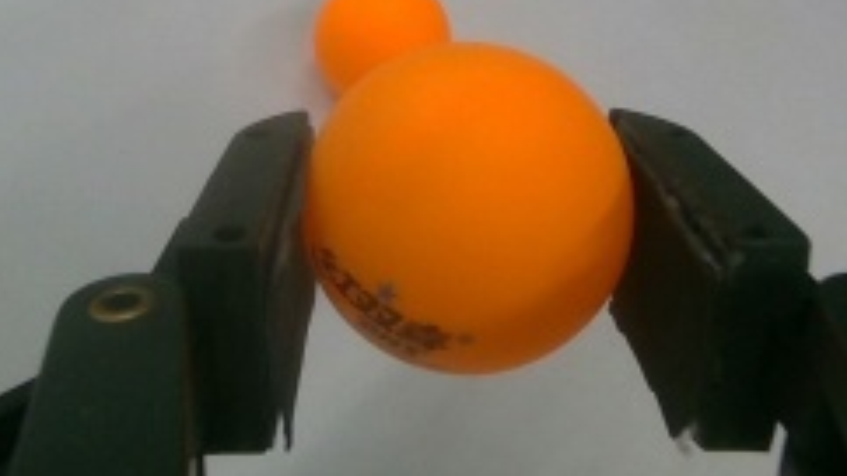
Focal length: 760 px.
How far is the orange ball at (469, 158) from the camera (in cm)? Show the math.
True span ≈ 3.2 cm
Opposite edges: (469, 43), (469, 372)
Span in pixels = 372 − 43 = 329 px
Distance from the camera = focal length × true span ÷ span in pixels = 760 × 3.2 ÷ 329 = 7.4 cm
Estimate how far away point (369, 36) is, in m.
0.21
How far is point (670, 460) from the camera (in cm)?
19.3
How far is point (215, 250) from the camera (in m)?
0.07
